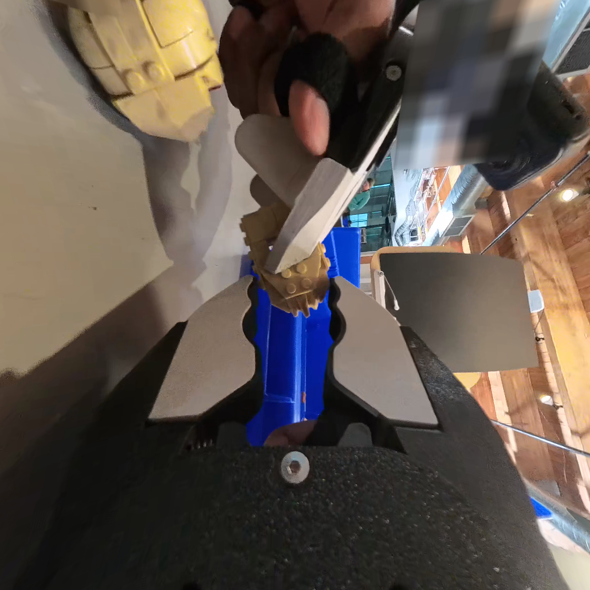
Out of the point at column 487, row 302 and the point at column 266, row 33, the one further from the camera is the point at column 487, row 302.
The distance between the lens and the point at column 307, row 216 is 4.2 inches.
Of the two, the point at column 291, row 60 and the point at column 24, row 355, the one nearest the camera is the point at column 24, row 355.
The picture puts the point at column 131, row 108 at a depth of 3.7 inches.
distance from the point at column 24, row 355 to the point at column 460, row 375 is roughly 27.3 inches
The z-distance from the camera to the point at column 460, row 375 is 22.2 inches.
